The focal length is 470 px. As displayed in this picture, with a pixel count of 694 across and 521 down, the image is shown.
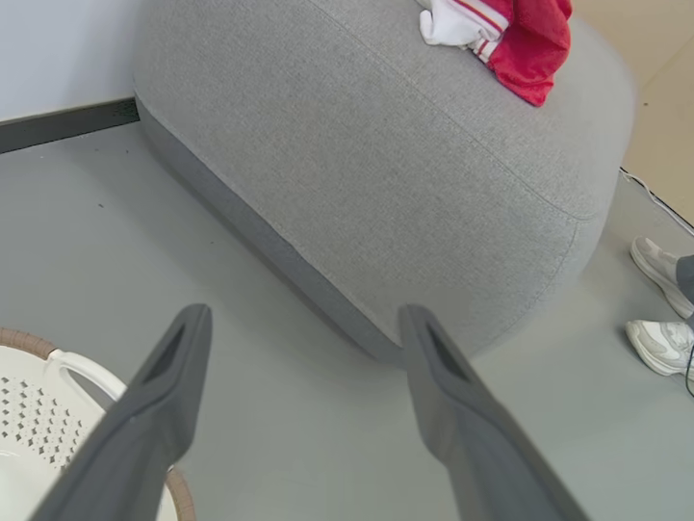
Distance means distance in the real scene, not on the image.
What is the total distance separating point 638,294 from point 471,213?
0.97 meters

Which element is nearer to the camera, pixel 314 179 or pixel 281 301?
pixel 314 179

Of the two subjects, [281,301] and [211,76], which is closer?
[211,76]

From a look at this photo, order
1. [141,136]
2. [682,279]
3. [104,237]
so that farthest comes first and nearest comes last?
1. [682,279]
2. [141,136]
3. [104,237]

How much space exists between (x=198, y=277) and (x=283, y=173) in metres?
0.18

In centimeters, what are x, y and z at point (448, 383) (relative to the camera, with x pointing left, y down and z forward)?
(-1.7, 2.1, 8.4)

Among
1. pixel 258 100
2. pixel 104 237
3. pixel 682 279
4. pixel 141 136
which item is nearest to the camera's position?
pixel 258 100

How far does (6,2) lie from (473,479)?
565 mm

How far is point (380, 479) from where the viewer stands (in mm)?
530

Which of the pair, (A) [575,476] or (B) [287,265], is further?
(A) [575,476]

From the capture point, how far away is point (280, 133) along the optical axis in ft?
1.56

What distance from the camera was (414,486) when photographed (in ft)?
1.79

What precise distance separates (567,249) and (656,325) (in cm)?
71.0

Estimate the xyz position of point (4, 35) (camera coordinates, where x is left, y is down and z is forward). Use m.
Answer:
(0.345, -0.228, 0.442)

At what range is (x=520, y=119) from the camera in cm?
43.1

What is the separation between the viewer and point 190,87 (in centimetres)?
51.1

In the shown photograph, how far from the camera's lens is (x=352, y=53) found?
427 millimetres

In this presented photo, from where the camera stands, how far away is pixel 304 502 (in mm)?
471

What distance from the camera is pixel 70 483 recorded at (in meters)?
0.06

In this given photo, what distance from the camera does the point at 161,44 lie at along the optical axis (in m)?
0.51

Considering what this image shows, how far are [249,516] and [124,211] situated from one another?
385 millimetres

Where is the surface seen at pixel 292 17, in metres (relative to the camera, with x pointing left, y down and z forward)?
(0.051, -0.226, 0.436)

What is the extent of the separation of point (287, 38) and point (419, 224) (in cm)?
21.5
